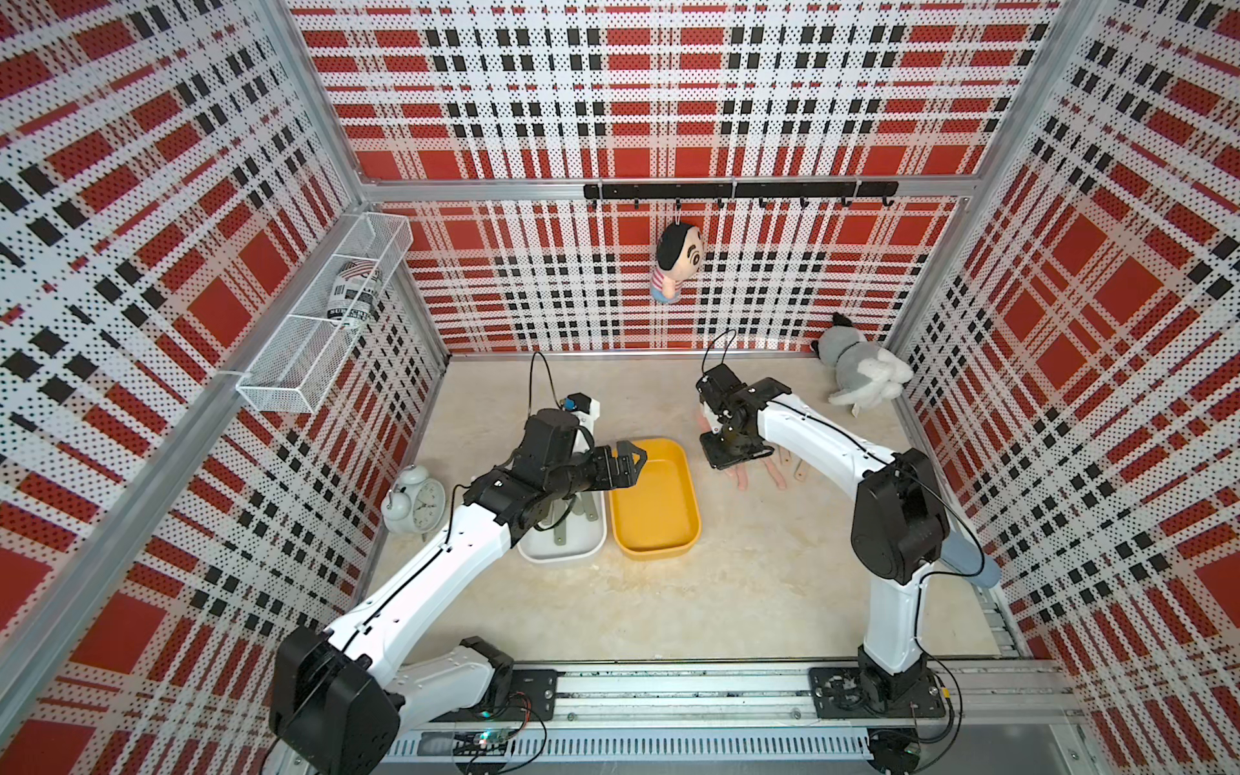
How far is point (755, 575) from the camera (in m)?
0.880
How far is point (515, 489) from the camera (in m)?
0.559
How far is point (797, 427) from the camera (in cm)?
61.0
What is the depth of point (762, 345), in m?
1.282
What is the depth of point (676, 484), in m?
0.992
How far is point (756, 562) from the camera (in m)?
0.894
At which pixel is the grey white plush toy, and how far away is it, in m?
(868, 374), 1.039 m
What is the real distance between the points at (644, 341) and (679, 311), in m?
0.137
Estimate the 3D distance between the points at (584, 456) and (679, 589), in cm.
34.9
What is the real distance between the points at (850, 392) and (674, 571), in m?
0.548
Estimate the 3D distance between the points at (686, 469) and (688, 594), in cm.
23.0
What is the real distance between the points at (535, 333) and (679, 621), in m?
0.786
